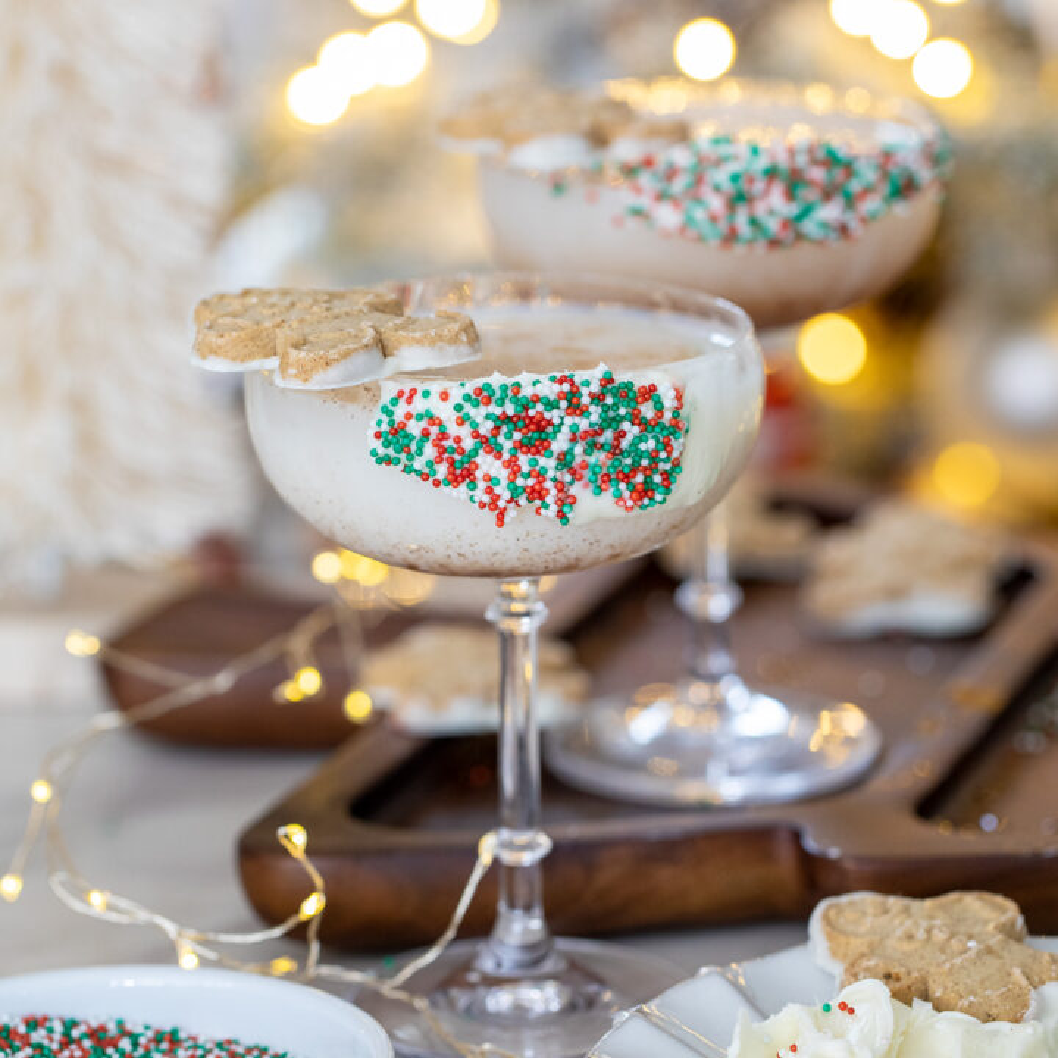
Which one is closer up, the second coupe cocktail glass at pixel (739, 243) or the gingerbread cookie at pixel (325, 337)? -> the gingerbread cookie
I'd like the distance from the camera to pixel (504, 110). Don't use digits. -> sixty-two centimetres
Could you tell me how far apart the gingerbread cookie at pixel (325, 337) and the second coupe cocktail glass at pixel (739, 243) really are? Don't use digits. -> fifteen centimetres
